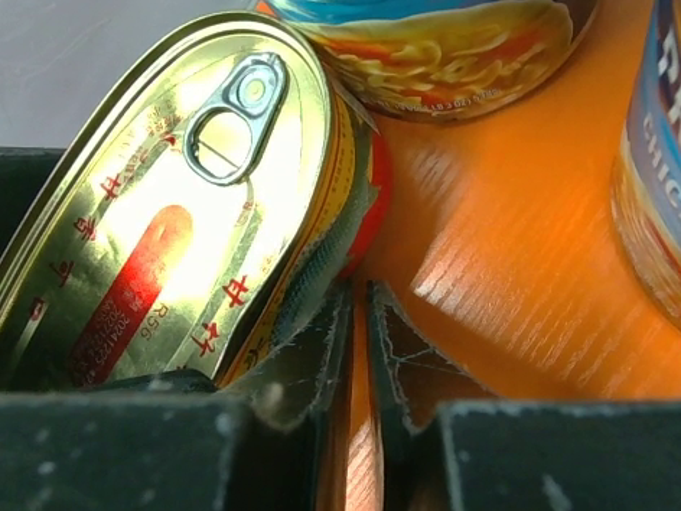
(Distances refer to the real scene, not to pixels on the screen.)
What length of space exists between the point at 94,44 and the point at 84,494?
63.0cm

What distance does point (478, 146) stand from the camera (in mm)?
147

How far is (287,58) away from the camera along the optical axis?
0.122 m

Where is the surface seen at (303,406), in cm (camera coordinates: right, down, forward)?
(-0.5, 2.0, 7.5)

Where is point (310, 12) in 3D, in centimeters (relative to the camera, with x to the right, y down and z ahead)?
(-0.5, -4.5, 10.4)

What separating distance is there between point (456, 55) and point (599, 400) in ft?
0.276

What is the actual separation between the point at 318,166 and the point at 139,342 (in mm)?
58

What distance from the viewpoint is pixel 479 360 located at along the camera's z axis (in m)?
0.140

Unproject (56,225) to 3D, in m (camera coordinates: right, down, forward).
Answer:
(-0.072, -0.008, 0.145)

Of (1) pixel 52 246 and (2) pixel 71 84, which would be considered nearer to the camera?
(1) pixel 52 246

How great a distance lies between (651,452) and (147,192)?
0.124 metres

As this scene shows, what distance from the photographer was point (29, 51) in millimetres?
527

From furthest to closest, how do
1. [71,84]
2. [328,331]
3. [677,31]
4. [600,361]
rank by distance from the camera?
[71,84], [600,361], [328,331], [677,31]

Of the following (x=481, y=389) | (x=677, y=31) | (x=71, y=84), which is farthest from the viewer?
(x=71, y=84)

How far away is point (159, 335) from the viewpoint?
128 mm

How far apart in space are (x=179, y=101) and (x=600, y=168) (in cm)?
10.3

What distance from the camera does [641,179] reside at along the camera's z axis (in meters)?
0.081

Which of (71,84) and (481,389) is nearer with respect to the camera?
(481,389)

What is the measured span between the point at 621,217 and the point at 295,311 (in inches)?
2.85

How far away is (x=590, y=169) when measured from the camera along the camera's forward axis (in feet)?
0.443

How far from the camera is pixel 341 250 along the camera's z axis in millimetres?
131

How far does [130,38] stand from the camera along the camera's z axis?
23.46 inches

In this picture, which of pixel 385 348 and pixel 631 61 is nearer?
pixel 385 348
